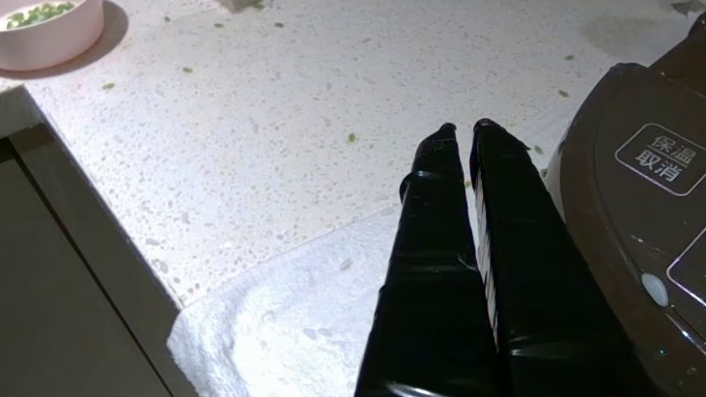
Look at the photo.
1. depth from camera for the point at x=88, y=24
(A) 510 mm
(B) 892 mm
A
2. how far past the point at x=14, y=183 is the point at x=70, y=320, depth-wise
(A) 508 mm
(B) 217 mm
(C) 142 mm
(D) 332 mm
C
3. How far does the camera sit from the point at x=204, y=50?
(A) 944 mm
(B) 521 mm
B
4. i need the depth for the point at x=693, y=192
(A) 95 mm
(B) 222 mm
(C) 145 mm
C
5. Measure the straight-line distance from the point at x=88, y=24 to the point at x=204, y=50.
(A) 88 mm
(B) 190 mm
A
